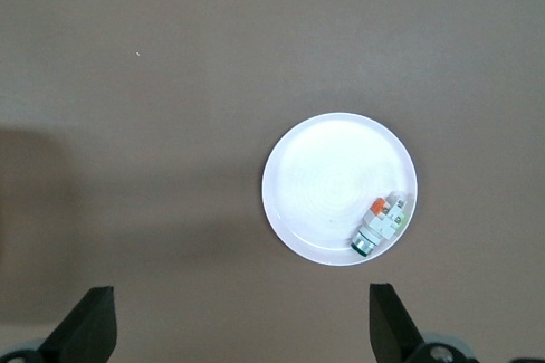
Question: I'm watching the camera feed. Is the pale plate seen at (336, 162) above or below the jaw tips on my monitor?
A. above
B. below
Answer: A

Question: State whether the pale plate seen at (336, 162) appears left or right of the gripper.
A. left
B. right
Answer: B

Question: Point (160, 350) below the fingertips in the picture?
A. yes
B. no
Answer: A

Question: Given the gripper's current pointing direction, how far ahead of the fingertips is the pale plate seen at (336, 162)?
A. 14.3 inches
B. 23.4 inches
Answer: A

